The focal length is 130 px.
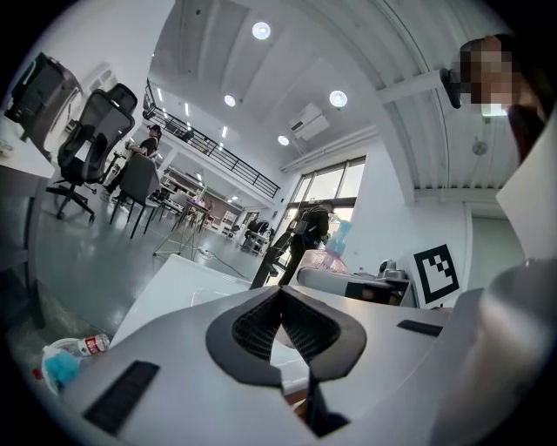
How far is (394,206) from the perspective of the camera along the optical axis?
2062mm

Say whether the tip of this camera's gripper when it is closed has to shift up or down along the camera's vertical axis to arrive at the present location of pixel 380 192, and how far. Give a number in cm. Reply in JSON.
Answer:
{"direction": "up", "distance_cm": 65.1}

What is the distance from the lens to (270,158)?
262.41 inches

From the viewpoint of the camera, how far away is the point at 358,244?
2391 millimetres

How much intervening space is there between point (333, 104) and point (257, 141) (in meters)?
4.19

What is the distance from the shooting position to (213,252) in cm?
231.3

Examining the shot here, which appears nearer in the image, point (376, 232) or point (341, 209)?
point (376, 232)

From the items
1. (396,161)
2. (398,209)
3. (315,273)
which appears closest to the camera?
(315,273)

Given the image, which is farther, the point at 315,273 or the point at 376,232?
the point at 376,232

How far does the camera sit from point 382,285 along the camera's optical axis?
0.11 m

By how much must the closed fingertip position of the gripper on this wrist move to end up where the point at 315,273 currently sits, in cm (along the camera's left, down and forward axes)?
(-3.4, 0.9, 3.4)

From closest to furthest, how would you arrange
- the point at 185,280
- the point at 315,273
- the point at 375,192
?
the point at 315,273 < the point at 185,280 < the point at 375,192

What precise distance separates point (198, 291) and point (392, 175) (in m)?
3.56

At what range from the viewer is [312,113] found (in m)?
3.63

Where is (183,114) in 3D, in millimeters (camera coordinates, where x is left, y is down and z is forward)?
(4974, -5492, 4773)

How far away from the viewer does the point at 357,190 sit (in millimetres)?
3333

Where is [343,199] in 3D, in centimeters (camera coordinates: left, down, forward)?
(-183.3, -61.4, 353.0)

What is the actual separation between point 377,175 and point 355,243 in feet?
5.77

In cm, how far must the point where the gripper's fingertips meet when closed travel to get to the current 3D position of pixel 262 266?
35.6

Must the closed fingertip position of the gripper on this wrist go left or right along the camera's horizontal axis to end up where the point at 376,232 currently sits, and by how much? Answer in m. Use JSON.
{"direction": "right", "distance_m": 1.857}

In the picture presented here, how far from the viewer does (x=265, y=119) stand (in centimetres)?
500.8

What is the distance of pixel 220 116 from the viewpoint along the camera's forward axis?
501.4cm

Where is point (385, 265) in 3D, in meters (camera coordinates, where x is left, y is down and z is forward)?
(-0.148, 0.062, 0.148)

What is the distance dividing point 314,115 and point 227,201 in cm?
595.8

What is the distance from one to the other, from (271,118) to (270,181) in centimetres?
299.6

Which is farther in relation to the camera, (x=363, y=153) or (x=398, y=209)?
(x=363, y=153)

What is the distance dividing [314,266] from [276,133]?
263.29 inches
